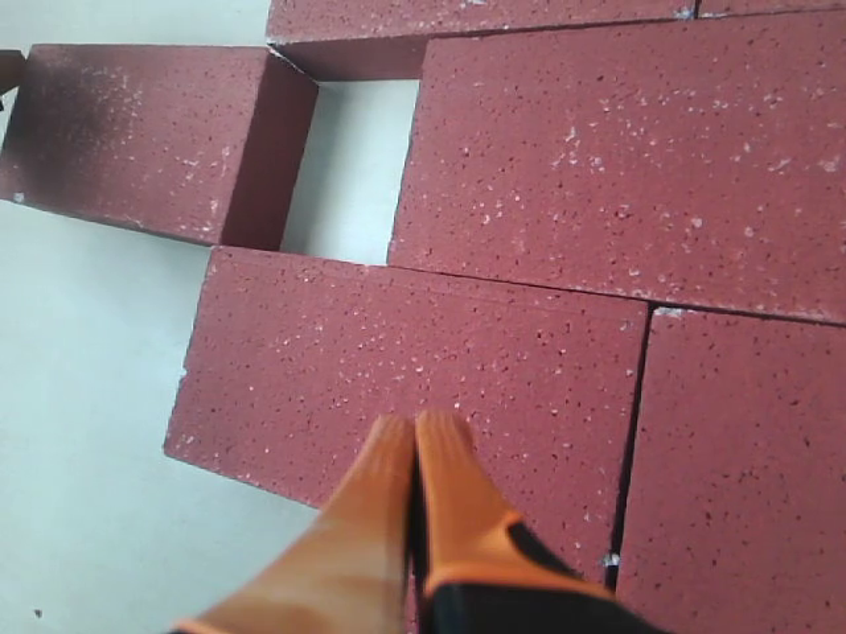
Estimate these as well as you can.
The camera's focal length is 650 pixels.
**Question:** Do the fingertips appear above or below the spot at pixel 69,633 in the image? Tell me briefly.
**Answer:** The fingertips appear above the spot at pixel 69,633 in the image.

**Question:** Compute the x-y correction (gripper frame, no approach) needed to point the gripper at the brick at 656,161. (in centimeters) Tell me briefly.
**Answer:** It's 10.0 centimeters to the right and 2.7 centimeters up.

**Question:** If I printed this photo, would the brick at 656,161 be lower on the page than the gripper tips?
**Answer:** No.

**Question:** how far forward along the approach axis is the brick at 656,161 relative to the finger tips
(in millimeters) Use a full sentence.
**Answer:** For the fingertips to be even with the brick at 656,161, the arm must advance 171 millimeters.

